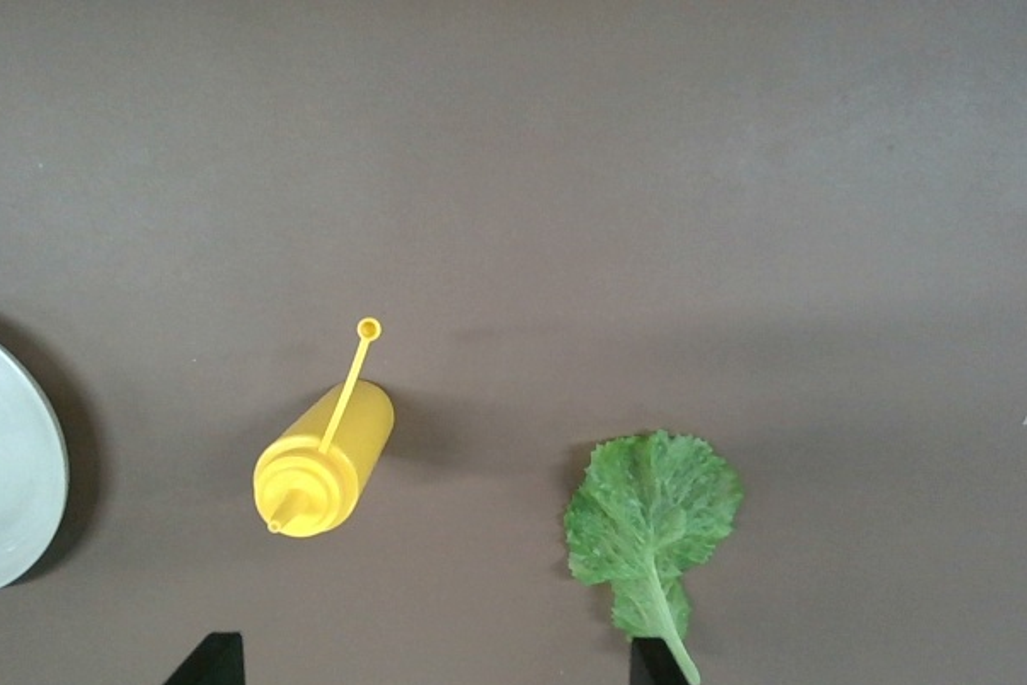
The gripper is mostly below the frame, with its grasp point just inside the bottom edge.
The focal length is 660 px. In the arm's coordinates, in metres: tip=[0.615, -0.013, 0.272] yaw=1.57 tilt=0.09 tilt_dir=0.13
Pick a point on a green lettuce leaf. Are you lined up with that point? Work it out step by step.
Green lettuce leaf: pixel (649, 512)
Going straight down, the gripper lands at: (460, 417)
Error right in the image ≈ 0.123 m
Error up in the image ≈ -0.061 m
Image right, in the arm's axes = (cos(yaw), sin(yaw)) = (cos(1.57), sin(1.57)) = (0.001, 1.000)
Image up, in the arm's axes = (-sin(yaw), cos(yaw)) = (-1.000, 0.001)
Move = error right × image right + error up × image up = 0.123 × (0.001, 1.000) + (-0.061) × (-1.000, 0.001) = (0.061, 0.123) m
New position = tip + move = (0.615, -0.013) + (0.061, 0.123) = (0.676, 0.110) m
Distance to move = √(0.061² + 0.123²) = 0.137 m
Lined up (within 0.02 m)? 0.137 ≥ 0.02, so no
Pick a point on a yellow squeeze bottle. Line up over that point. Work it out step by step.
Yellow squeeze bottle: pixel (314, 472)
Going straight down, the gripper lands at: (460, 417)
Error right in the image ≈ -0.061 m
Error up in the image ≈ 0.009 m (measured parallel to the ground, though from here the point appears below the landing spot)
Image right, in the arm's axes = (cos(yaw), sin(yaw)) = (cos(1.57), sin(1.57)) = (0.001, 1.000)
Image up, in the arm's axes = (-sin(yaw), cos(yaw)) = (-1.000, 0.001)
Move = error right × image right + error up × image up = -0.061 × (0.001, 1.000) + 0.009 × (-1.000, 0.001) = (-0.009, -0.061) m
New position = tip + move = (0.615, -0.013) + (-0.009, -0.061) = (0.606, -0.074) m
Distance to move = √((-0.009)² + (-0.061)²) = 0.062 m
Lined up before moving (within 0.02 m)? 0.062 ≥ 0.02, so no
